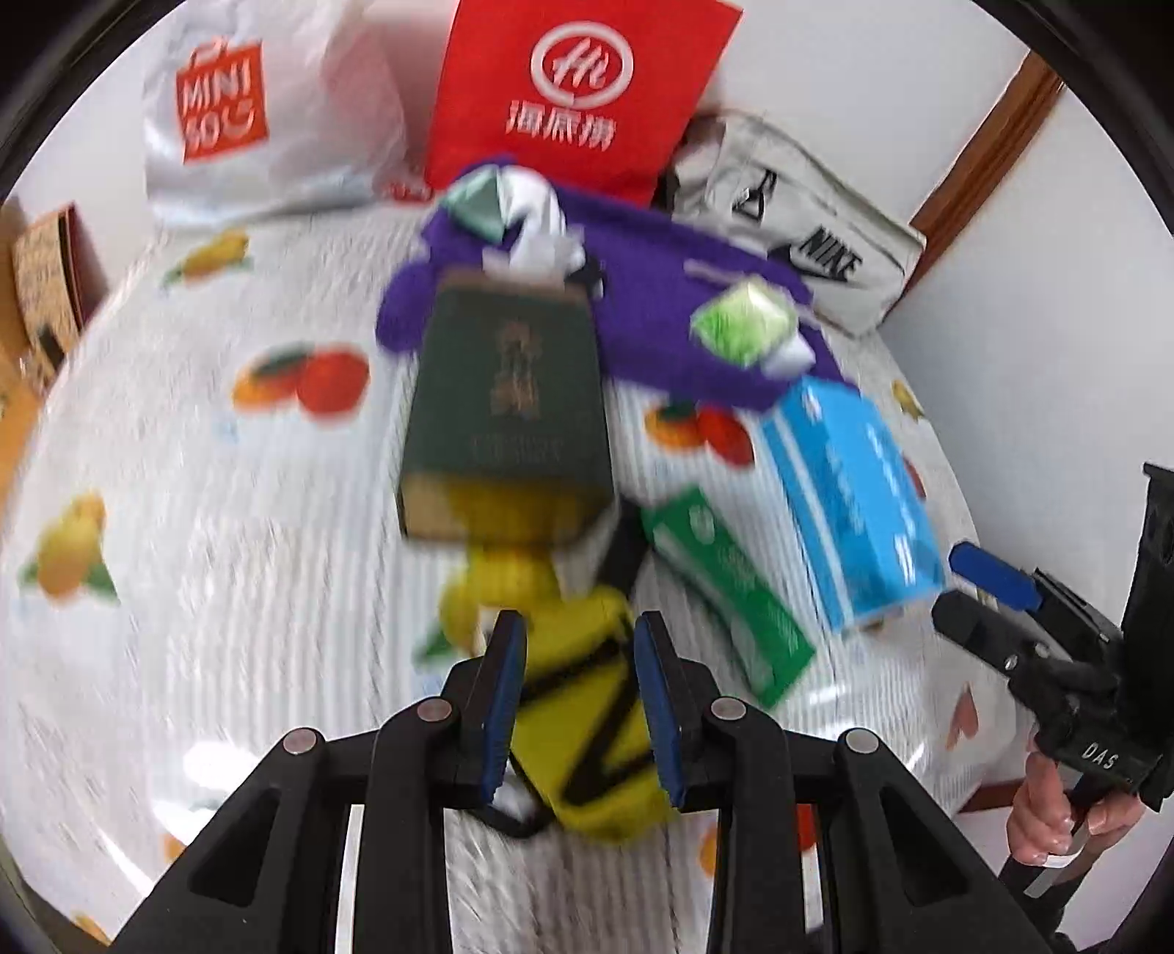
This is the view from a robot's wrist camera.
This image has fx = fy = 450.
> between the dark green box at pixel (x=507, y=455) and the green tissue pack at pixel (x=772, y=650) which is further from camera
the green tissue pack
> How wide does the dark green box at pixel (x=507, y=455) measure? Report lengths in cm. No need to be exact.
7 cm
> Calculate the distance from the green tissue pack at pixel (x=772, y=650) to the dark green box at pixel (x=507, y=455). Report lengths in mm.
168 mm
